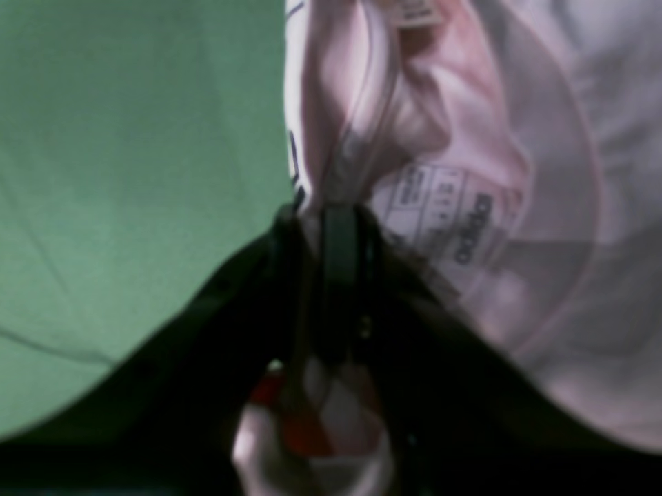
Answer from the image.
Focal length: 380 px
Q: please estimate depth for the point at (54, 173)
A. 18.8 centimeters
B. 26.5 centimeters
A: A
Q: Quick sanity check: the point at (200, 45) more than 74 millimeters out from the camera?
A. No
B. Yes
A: B
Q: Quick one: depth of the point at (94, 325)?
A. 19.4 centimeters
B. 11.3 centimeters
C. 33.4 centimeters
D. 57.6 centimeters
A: A
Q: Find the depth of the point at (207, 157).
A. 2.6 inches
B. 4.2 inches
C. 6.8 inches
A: C
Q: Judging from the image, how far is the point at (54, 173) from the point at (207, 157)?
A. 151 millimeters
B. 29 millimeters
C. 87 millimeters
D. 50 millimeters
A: C
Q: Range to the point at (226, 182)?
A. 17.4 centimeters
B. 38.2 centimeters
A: A
